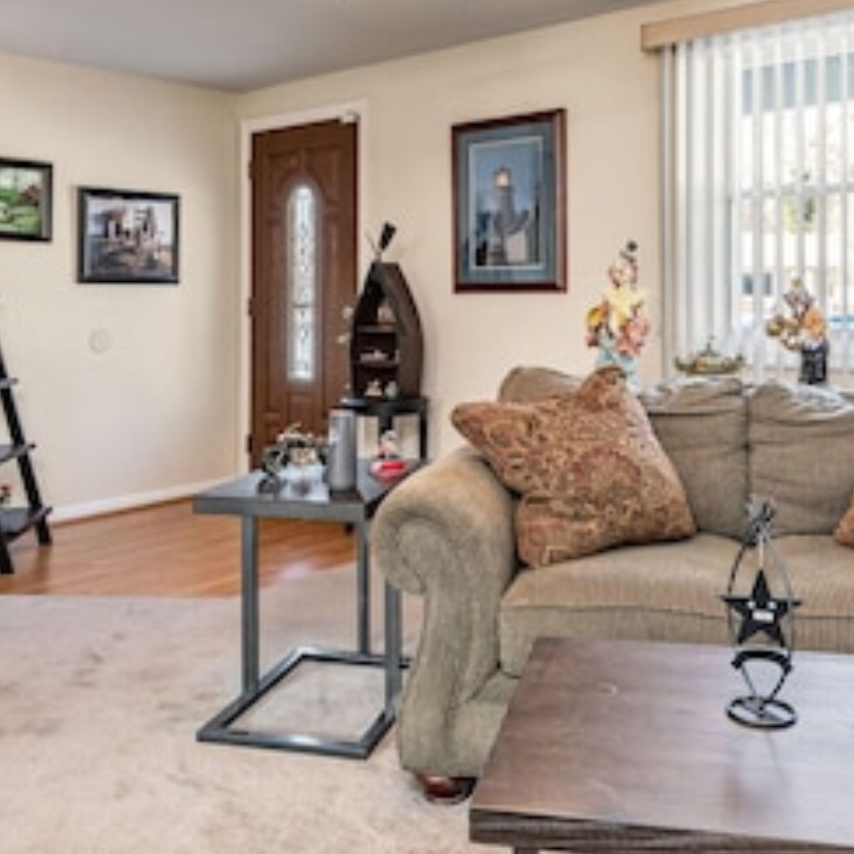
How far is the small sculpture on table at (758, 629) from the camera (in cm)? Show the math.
Edges: (754, 501), (764, 731)
Real size ≈ 37.6 cm
Apparent size = √((764 − 754)² + (731 − 501)²) = 230 px
Focal length ≈ 980 px
Distance from the camera = focal length × real size / apparent size = 980 × 37.6 / 230 = 160.2 cm
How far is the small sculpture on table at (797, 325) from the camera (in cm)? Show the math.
Edges: (774, 303), (828, 380)
Real size ≈ 32.5 cm
Apparent size = √((828 − 774)² + (380 − 303)²) = 94 px
Distance from the camera = focal length × real size / apparent size = 980 × 32.5 / 94 = 338.8 cm
